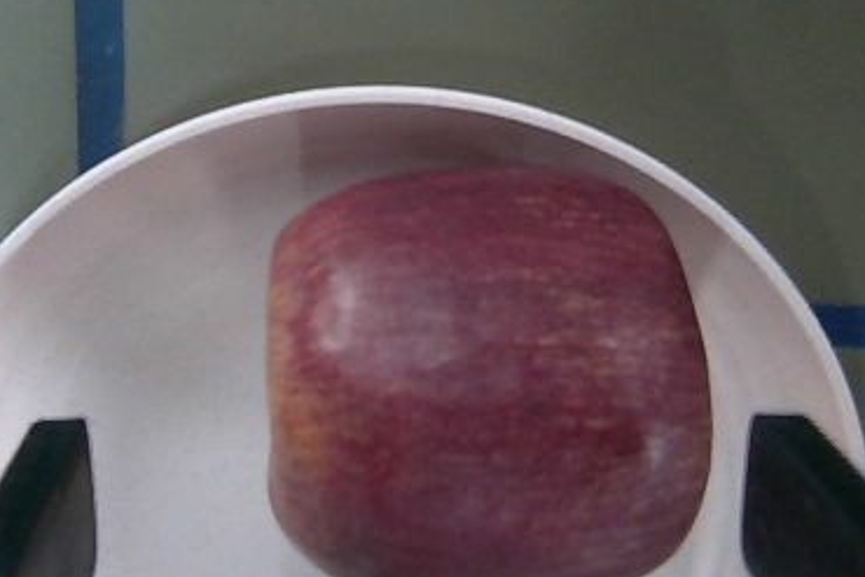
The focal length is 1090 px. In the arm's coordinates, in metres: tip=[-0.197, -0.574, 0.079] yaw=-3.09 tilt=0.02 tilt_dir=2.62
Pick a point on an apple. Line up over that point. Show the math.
Apple: pixel (492, 407)
Where the gripper would land: (415, 452)
Error right in the picture: about 0.010 m
Error up in the picture: about 0.008 m
Picture right, in the arm's axes = (cos(yaw), sin(yaw)) = (cos(-3.09), sin(-3.09)) = (-0.999, -0.052)
Picture up, in the arm's axes = (-sin(yaw), cos(yaw)) = (0.052, -0.999)
Move = error right * picture right + error up * picture up = 0.010 * (-0.999, -0.052) + 0.008 * (0.052, -0.999) = (-0.010, -0.009) m
Target = tip + move = (-0.197, -0.574) + (-0.010, -0.009) = (-0.207, -0.583) m
Length of the move = sqrt((-0.010)^2 + (-0.009)^2) = 0.013 m
Lined up to begin with (within 0.02 m)? 0.013 < 0.02, so yes
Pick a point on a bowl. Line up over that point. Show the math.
Bowl: pixel (118, 309)
Where the gripper would land: (415, 452)
Error right in the picture: about -0.056 m
Error up in the picture: about 0.001 m
Picture right, in the arm's axes = (cos(yaw), sin(yaw)) = (cos(-3.09), sin(-3.09)) = (-0.999, -0.052)
Picture up, in the arm's axes = (-sin(yaw), cos(yaw)) = (0.052, -0.999)
Move = error right * picture right + error up * picture up = -0.056 * (-0.999, -0.052) + 0.001 * (0.052, -0.999) = (0.056, 0.002) m
Target = tip + move = (-0.197, -0.574) + (0.056, 0.002) = (-0.141, -0.572) m
Length of the move = sqrt(0.056^2 + 0.002^2) = 0.056 m
Lined up to begin with (within 0.02 m)? 0.056 >= 0.02, so no
